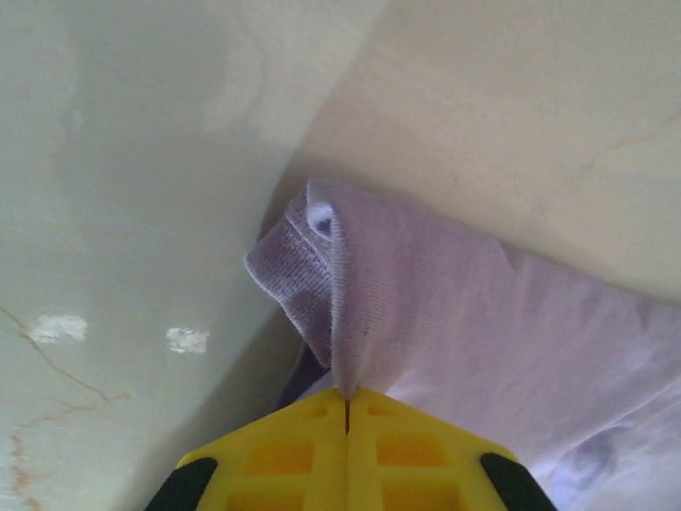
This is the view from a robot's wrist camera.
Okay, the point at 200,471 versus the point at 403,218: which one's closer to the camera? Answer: The point at 200,471.
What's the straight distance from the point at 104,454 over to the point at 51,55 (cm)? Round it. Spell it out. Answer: Eleven centimetres.
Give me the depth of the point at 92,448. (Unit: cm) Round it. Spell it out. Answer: Thirteen centimetres.
